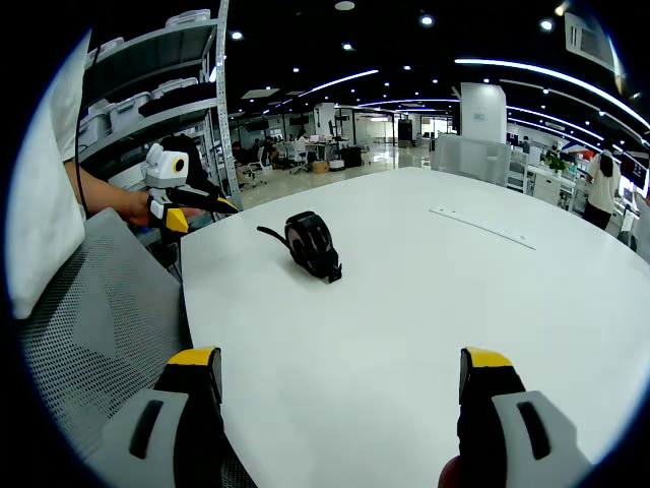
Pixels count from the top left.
Tell me: the tape measure at pixel (312, 245) or the spot at (350, 398), which is nearer the camera?
Going with the spot at (350, 398).
Which one is closer up, the spot at (185, 277) or the spot at (375, 388)?
I'd say the spot at (375, 388).
Which is the more distant of the spot at (456, 311) and the spot at (384, 87)?
The spot at (384, 87) is further.
Estimate the camera's range to the spot at (390, 367).
Depth: 0.179 m.
Estimate the distance from the camera to the spot at (411, 382).
It's about 0.160 m away.
Give an estimate of the distance between the tape measure at pixel (312, 245) and the spot at (456, 311).
About 0.210 m apart.
need distance the spot at (390, 367) to the spot at (384, 87)
Looks like 6.641 m.
